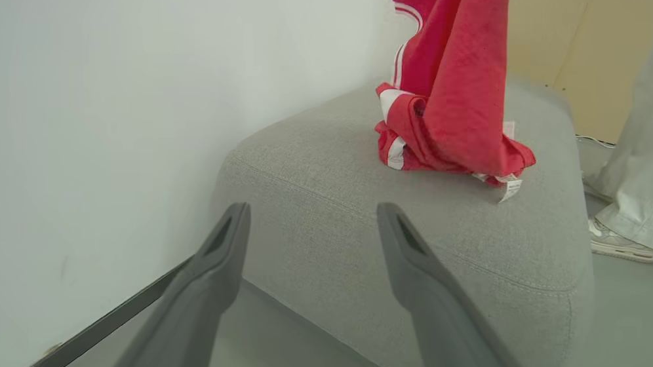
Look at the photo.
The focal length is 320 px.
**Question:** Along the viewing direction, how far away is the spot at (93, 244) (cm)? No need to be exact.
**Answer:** The spot at (93, 244) sits about 48cm away.

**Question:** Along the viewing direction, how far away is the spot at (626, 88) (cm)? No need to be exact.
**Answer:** The spot at (626, 88) sits about 142cm away.

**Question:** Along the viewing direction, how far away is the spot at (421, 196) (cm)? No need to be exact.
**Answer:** The spot at (421, 196) sits about 40cm away.

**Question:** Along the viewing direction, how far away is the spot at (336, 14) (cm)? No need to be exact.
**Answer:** The spot at (336, 14) sits about 75cm away.

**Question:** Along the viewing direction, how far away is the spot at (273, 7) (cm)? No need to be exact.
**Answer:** The spot at (273, 7) sits about 59cm away.

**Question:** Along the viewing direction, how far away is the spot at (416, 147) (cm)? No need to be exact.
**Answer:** The spot at (416, 147) sits about 40cm away.

